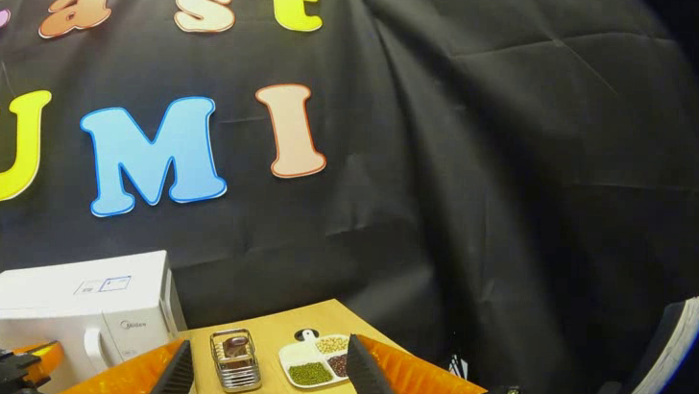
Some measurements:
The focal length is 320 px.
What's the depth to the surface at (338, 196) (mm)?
865
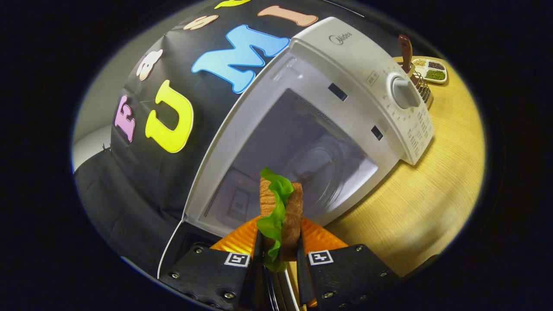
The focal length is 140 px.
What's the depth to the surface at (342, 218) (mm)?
219
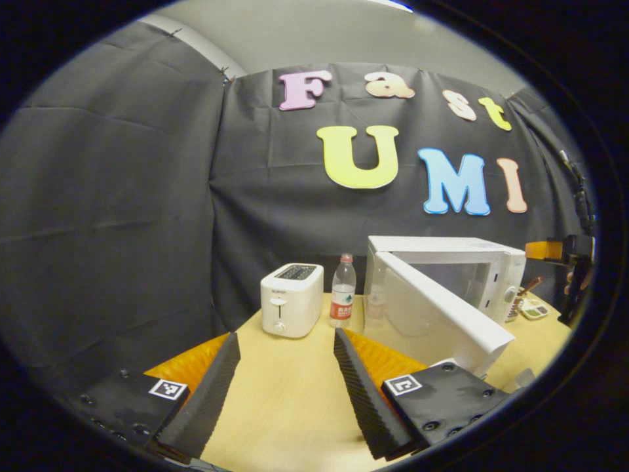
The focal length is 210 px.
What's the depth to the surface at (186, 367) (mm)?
77
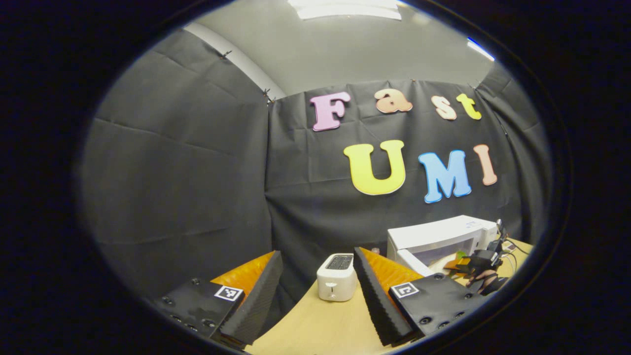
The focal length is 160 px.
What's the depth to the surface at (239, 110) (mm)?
828
